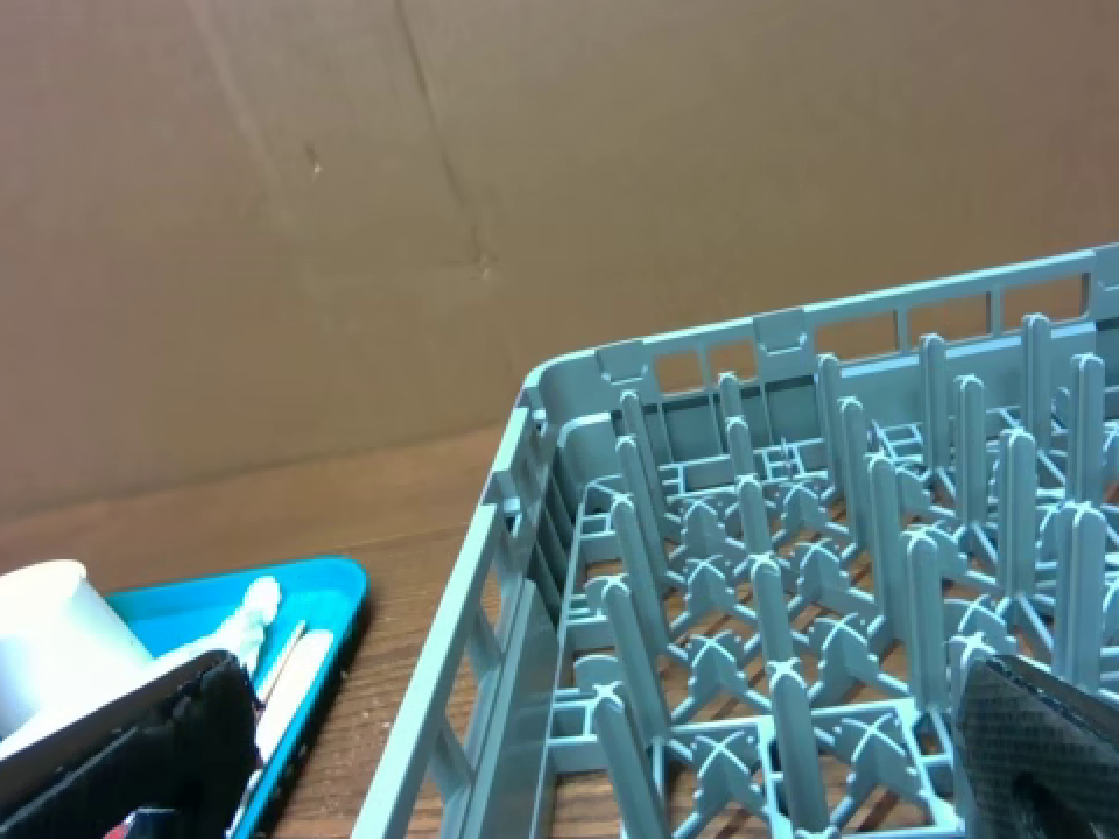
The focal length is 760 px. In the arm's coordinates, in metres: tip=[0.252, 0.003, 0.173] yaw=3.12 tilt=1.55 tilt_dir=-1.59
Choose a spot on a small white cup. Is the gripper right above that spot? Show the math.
Small white cup: pixel (45, 644)
Spot straight below the gripper: below the image
Gap right in the image ≈ -0.299 m
Gap up in the image ≈ 0.198 m
Image right, in the arm's axes = (cos(yaw), sin(yaw)) = (cos(3.12), sin(3.12)) = (-1.000, 0.022)
Image up, in the arm's axes = (-sin(yaw), cos(yaw)) = (-0.022, -1.000)
Move = gap right × image right + gap up × image up = -0.299 × (-1.000, 0.022) + 0.198 × (-0.022, -1.000) = (0.295, -0.205) m
Target = tip + move = (0.252, 0.003) + (0.295, -0.205) = (0.547, -0.202) m
Distance to move = √(0.295² + (-0.205)²) = 0.359 m
Lined up (within 0.02 m)? 0.359 ≥ 0.02, so no
